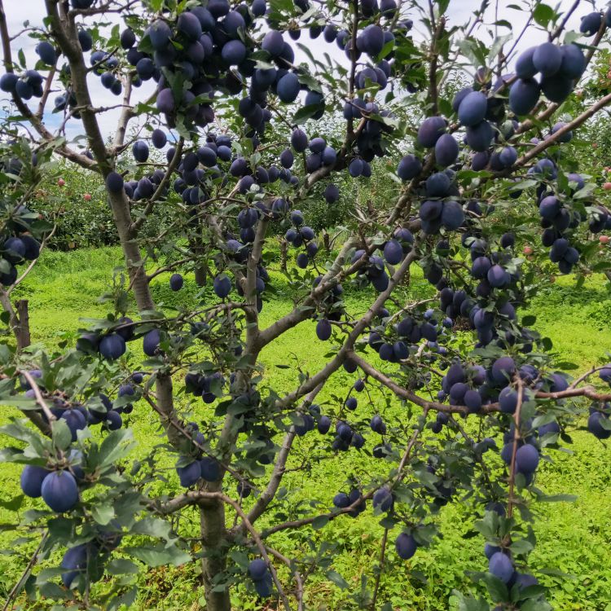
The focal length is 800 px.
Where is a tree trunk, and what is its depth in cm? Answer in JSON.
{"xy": [138, 283], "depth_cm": 162.6}
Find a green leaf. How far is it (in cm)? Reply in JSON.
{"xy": [159, 555], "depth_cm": 95.3}
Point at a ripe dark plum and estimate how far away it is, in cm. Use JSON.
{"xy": [59, 491], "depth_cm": 90.4}
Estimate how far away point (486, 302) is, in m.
1.35
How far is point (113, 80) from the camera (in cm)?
174.3
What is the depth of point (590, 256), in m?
1.29
